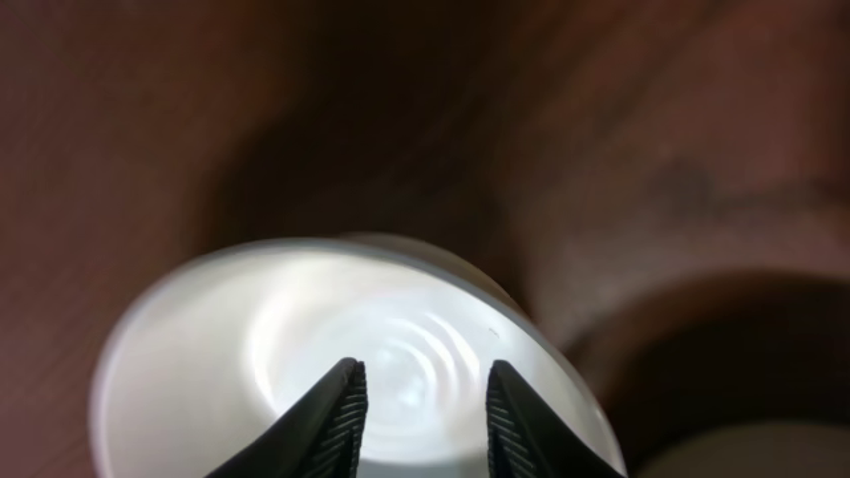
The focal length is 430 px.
**How distant is the white cup from the gripper fingertips? A rough figure will do.**
approximately 7 cm

